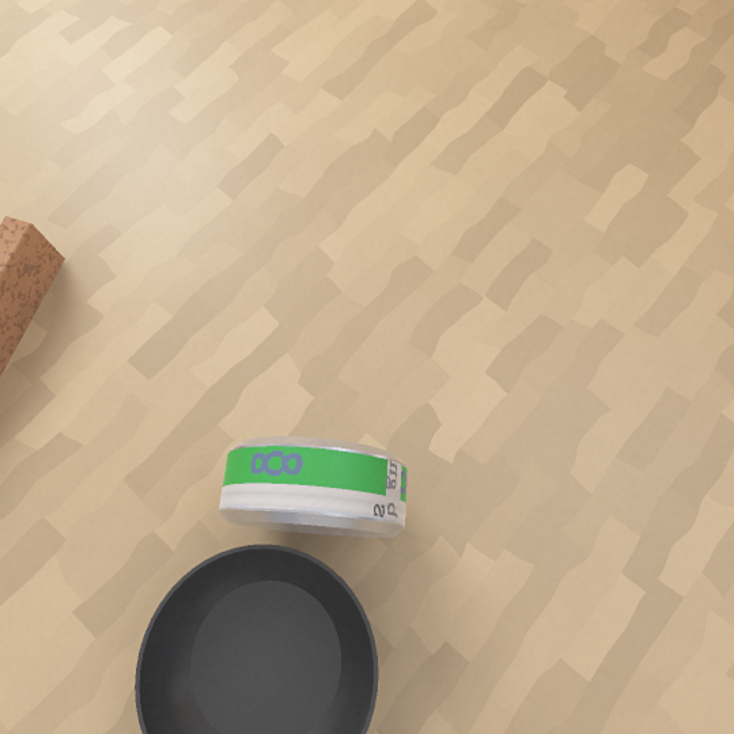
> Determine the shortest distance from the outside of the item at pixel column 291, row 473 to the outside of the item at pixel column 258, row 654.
0.008m
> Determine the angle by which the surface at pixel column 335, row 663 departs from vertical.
87 deg
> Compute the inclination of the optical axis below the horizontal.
71 deg
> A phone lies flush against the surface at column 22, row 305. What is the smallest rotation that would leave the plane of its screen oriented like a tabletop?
90 deg
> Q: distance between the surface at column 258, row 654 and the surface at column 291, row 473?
0.112m
